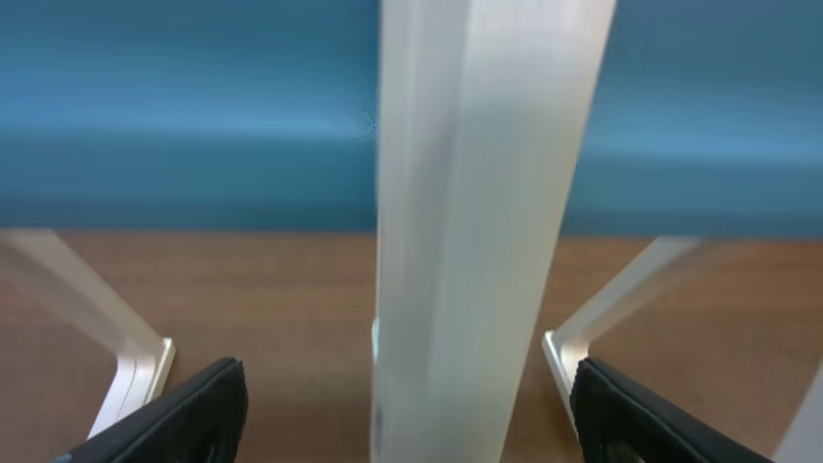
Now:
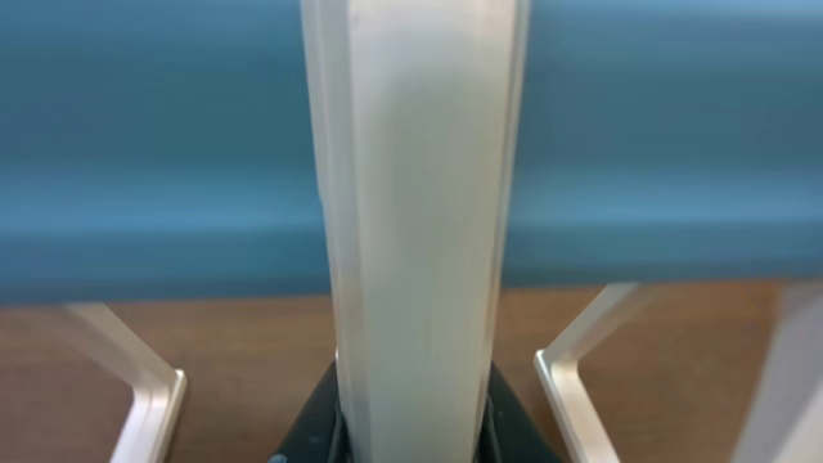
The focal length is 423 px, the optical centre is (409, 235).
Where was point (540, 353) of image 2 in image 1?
[549, 334]
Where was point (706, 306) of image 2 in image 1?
[720, 295]
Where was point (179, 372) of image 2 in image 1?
[166, 340]
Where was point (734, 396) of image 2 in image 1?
[750, 387]
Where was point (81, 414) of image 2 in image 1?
[60, 382]
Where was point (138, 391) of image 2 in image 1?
[122, 359]
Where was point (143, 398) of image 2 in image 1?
[127, 366]
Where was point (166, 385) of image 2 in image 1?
[153, 354]
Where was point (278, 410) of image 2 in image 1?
[271, 385]
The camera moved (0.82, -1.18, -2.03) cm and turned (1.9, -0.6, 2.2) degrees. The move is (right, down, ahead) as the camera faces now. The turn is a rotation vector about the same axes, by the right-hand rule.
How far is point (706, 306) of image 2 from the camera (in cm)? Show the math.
Same point in image 1: (720, 295)
Lens distortion: small
Without the rotation = (720, 295) rotated by (-1.9, 0.6, -2.2) degrees = (731, 298)
Parallax in x = 731 - 706 = 25 px
Pixels from centre = 731 - 409 = 322 px
Depth = (focal length * move right - pixels from centre * move ahead) / parallax = (423 * 0.82 - 322 * (-2.03)) / 25 = (346.86 - (-653.66)) / 25 = 1000.52 / 25 = 40.0 cm
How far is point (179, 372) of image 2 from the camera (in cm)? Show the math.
Same point in image 1: (166, 340)
Lens distortion: small
Without the rotation = (166, 340) rotated by (-1.9, 0.6, -2.2) degrees = (174, 364)
Parallax in y = 364 - 372 = -8 px, too small to triangulate
Estimated depth ~ 30.4 cm
